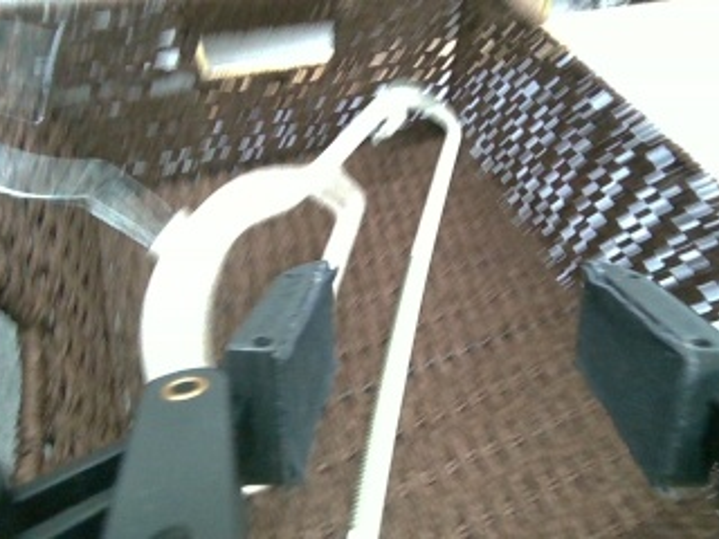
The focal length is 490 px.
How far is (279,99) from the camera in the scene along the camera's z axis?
0.32m

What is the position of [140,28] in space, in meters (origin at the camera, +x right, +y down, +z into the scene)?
(-0.113, -0.126, 0.264)

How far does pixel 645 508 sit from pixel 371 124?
0.934ft

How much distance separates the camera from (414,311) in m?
0.28

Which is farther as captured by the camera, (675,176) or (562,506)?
(562,506)

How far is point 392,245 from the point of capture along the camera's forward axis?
306mm

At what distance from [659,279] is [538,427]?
9.3 centimetres

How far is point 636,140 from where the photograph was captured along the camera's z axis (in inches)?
8.14

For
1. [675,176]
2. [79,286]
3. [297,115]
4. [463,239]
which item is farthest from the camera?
[297,115]

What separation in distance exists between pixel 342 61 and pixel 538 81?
0.12 meters

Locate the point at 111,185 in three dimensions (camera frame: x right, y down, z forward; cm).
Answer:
(-15.3, -5.2, 31.7)

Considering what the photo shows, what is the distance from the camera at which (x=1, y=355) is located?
175mm

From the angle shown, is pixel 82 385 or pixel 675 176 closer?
pixel 675 176

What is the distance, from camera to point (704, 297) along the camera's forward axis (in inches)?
7.63

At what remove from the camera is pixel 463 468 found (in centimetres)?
22.7

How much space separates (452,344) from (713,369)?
20.5 cm

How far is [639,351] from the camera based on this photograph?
75 mm

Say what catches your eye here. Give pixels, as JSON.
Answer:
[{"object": "white hanger", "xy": [198, 236]}]
